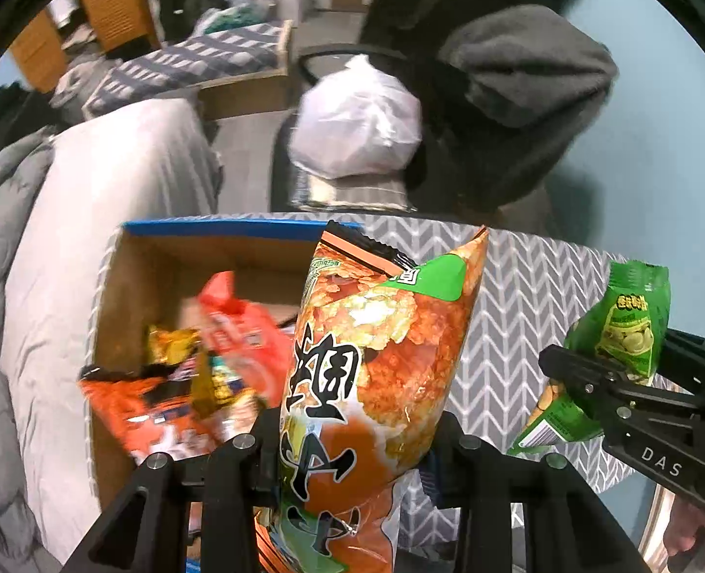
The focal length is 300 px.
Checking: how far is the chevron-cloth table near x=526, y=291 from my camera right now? Looks like 33.9 cm.
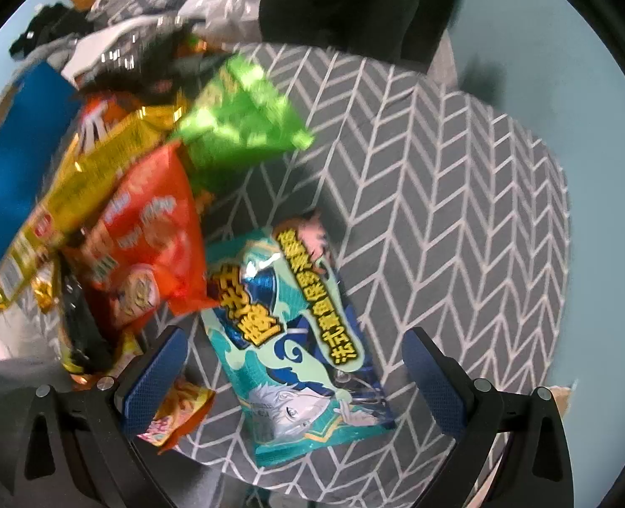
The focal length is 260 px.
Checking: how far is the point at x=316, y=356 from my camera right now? Looks like 18.7 cm.
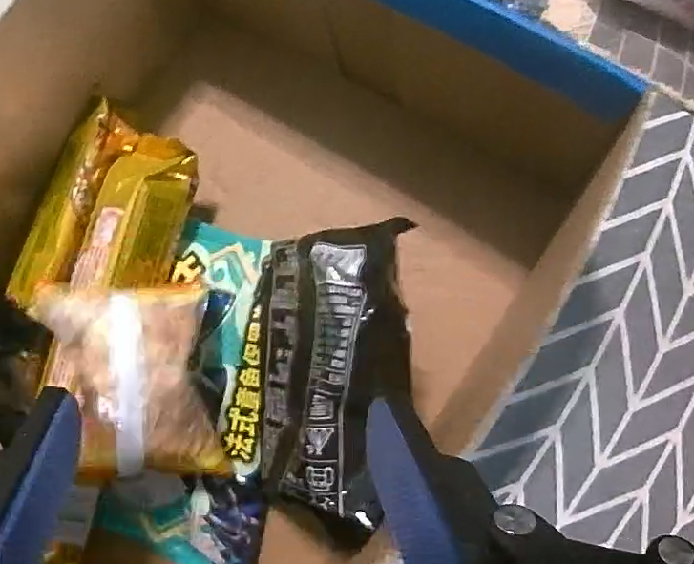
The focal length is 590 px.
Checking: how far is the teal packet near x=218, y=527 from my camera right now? Looks like 23.5 cm.
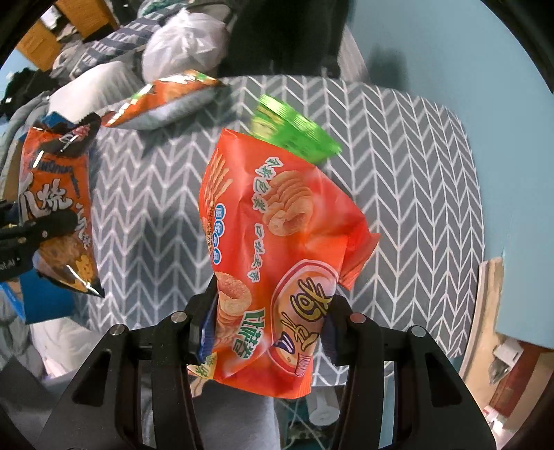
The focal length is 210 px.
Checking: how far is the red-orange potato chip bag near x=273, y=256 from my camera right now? Looks like 8.5 cm.
